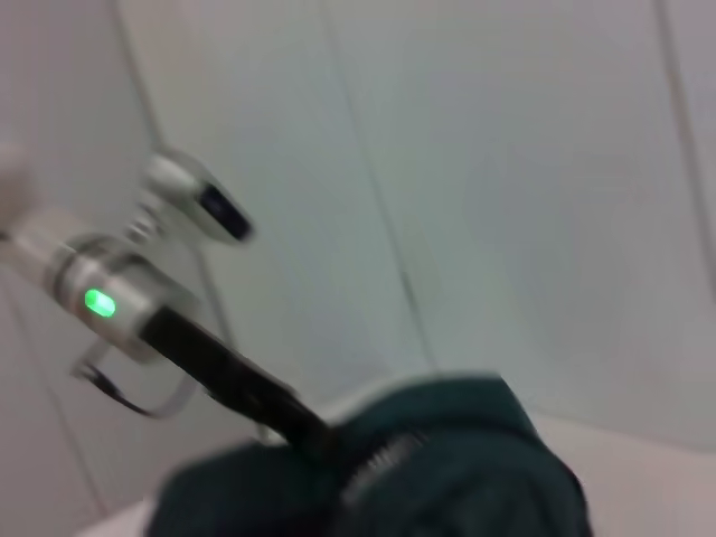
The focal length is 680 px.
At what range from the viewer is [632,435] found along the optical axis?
22.35 inches

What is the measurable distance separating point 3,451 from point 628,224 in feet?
4.817

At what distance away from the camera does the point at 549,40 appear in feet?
1.569

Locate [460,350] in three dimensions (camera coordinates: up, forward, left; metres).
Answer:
(-0.087, 0.733, -0.103)

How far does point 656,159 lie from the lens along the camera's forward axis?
0.446 metres

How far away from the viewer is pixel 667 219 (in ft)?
1.503

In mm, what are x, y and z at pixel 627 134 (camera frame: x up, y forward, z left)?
(91, 457, -175)

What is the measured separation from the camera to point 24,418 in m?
1.512

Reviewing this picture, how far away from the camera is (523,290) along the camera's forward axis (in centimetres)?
61.0

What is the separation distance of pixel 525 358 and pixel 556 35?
0.304m

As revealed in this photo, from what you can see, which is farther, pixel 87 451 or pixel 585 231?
pixel 87 451

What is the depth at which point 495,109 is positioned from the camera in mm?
549

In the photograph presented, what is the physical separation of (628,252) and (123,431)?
1.398 metres

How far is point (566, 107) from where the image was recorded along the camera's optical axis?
0.489 meters

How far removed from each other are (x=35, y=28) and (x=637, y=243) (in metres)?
1.450

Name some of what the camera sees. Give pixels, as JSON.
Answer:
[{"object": "bag", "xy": [448, 481]}]

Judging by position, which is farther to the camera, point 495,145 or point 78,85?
point 78,85
